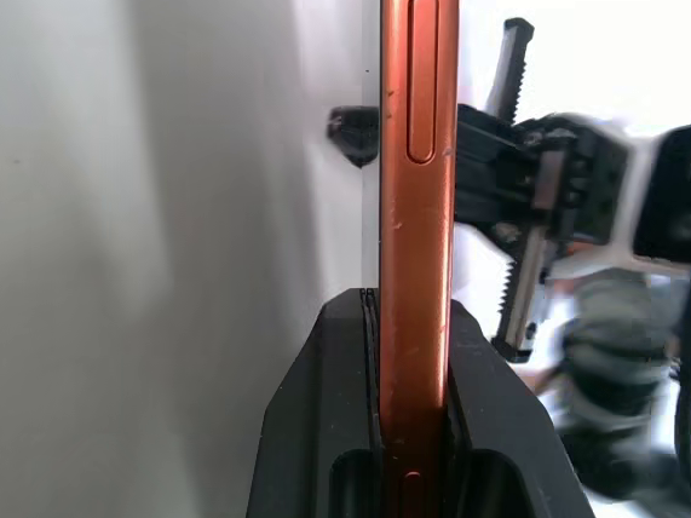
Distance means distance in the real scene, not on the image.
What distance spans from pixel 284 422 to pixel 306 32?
13.1cm

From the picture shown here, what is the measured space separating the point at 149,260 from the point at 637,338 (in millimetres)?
243

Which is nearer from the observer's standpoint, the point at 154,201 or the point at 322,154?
the point at 154,201

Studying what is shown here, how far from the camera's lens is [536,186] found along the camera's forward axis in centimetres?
15.4

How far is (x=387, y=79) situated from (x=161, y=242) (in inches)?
2.11

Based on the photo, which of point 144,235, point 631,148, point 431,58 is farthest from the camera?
point 631,148

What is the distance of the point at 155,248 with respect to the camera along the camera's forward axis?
9.0 centimetres

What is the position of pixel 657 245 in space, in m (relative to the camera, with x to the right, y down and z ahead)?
(0.094, -0.004, 0.144)

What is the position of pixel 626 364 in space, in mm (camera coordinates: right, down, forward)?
(150, 57, 254)

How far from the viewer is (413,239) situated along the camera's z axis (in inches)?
2.44

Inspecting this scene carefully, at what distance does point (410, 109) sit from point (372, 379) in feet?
0.12

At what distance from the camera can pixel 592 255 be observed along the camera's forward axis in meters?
0.16

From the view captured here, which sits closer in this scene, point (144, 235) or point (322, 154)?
point (144, 235)

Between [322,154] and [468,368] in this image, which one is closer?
[468,368]

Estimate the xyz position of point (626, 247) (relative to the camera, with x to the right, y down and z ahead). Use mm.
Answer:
(89, -4, 152)

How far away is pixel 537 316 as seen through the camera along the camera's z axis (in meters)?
0.16

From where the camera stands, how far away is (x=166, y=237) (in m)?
0.09

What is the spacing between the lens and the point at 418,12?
6.0 centimetres

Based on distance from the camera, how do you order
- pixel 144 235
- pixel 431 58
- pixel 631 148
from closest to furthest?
pixel 431 58 → pixel 144 235 → pixel 631 148

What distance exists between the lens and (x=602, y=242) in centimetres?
15.4

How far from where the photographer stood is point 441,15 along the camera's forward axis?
61 millimetres

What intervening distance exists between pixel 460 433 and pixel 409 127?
0.130 feet
